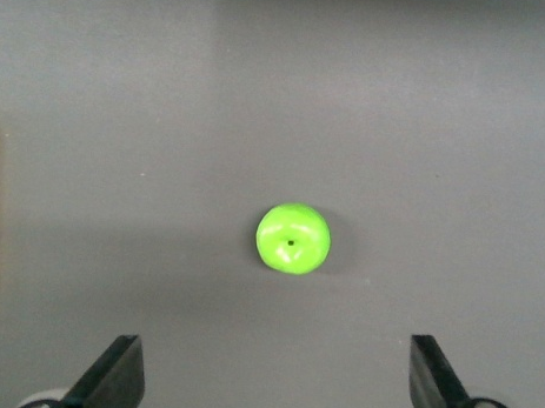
> Camera-to-pixel (x=314, y=94) range, in cm? Number only.
51.0
> Estimate, in the real 3D scene, the distance from pixel (x=291, y=40) to pixel (x=33, y=299). (in cm) Number only.
44.5
> Estimate depth: pixel (x=241, y=303). (in cm) Number only.
56.2
> Assess if pixel (x=33, y=299) is at a larger distance from the camera than pixel (x=291, y=40). True or false?
true
> distance from camera to pixel (x=231, y=152), in cm? Number only.
52.9
> Estimate the distance that separates pixel (x=314, y=94) and pixel (x=231, y=152). (in cm) Number only.
11.6
